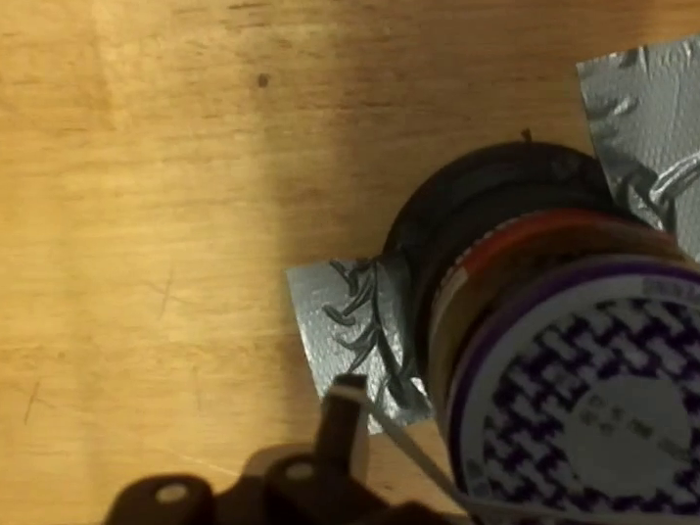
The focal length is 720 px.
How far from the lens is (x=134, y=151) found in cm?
26.3

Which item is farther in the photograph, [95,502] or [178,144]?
[95,502]

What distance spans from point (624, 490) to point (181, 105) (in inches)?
7.71

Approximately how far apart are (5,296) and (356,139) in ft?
0.464

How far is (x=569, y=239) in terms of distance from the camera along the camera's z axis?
14.4cm

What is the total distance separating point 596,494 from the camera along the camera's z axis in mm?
127

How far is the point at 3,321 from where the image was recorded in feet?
0.918

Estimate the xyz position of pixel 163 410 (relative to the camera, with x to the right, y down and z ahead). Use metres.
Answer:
(-0.071, 0.057, 0.282)

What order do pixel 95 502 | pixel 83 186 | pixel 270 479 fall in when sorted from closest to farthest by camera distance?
pixel 270 479
pixel 83 186
pixel 95 502

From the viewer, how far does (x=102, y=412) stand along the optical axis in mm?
284

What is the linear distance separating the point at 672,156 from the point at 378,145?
4.10 inches

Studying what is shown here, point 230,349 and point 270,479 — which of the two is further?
point 230,349

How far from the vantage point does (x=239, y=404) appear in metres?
0.279

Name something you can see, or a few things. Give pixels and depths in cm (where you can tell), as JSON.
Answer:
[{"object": "cup", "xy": [627, 420], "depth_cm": 12.4}, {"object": "pale rubber band", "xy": [533, 510]}]

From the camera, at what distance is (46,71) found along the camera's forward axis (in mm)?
260

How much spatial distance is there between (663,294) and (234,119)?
17.6 cm

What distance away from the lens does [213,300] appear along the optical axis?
272 mm

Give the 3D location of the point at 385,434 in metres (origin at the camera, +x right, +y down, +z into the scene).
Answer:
(0.014, 0.067, 0.277)
